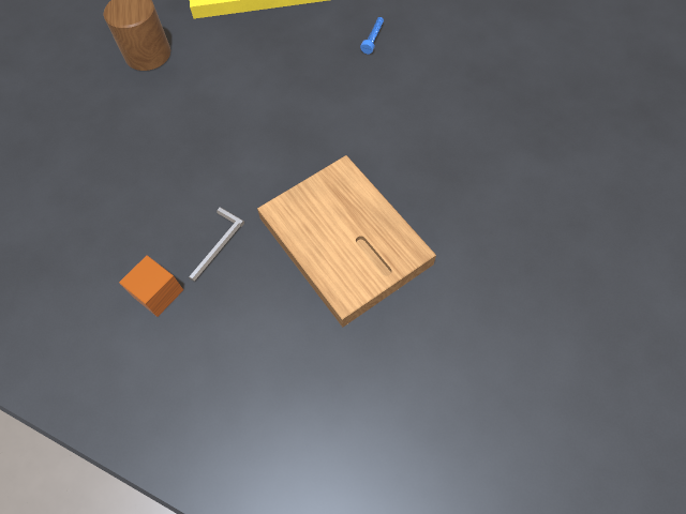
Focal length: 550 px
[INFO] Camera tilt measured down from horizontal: 64 degrees
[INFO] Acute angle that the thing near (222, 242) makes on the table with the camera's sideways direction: 57 degrees
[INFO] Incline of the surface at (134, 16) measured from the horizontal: 1 degree
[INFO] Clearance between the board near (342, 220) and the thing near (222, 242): 9mm
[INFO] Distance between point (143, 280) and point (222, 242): 50mm
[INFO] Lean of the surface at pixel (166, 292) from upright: 0 degrees
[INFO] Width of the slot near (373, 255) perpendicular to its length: 6mm
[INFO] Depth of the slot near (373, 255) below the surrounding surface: 4mm
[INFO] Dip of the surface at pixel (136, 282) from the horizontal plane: 0 degrees
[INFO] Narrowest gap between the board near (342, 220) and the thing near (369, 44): 98mm
